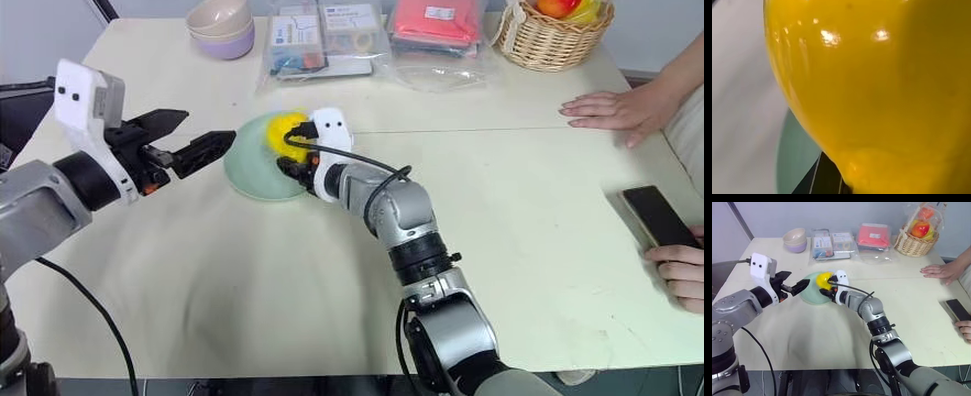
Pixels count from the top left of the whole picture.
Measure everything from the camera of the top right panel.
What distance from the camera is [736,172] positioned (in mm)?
226

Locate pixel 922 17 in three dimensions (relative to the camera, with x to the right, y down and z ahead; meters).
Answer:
(0.014, -0.013, 0.053)

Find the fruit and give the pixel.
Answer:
(949, 70)

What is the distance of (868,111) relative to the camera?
5.4 cm

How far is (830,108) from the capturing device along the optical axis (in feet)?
0.187

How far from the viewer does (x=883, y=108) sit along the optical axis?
0.053 metres

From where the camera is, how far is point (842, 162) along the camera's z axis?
62mm

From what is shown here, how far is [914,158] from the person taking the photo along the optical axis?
0.054m

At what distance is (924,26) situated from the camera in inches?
2.10

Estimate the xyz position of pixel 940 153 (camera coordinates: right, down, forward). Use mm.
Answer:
(17, 10, 52)

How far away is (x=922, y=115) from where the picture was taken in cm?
5.1

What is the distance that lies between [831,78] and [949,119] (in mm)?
21
